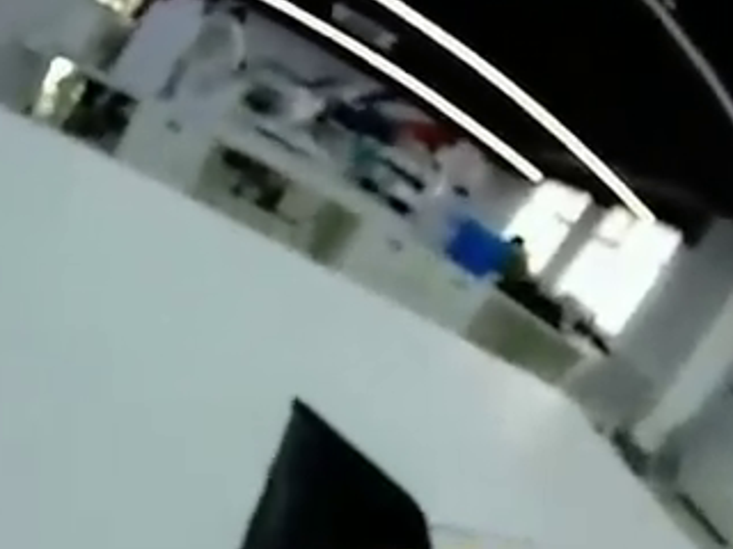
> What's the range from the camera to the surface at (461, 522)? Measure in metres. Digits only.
0.374
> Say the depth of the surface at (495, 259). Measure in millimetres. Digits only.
2537
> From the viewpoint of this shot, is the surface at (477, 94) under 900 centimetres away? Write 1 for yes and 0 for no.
1
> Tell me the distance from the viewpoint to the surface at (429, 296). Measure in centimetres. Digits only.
236.5
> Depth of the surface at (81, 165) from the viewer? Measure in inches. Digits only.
26.4
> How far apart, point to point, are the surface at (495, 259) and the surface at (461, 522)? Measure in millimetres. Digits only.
2266
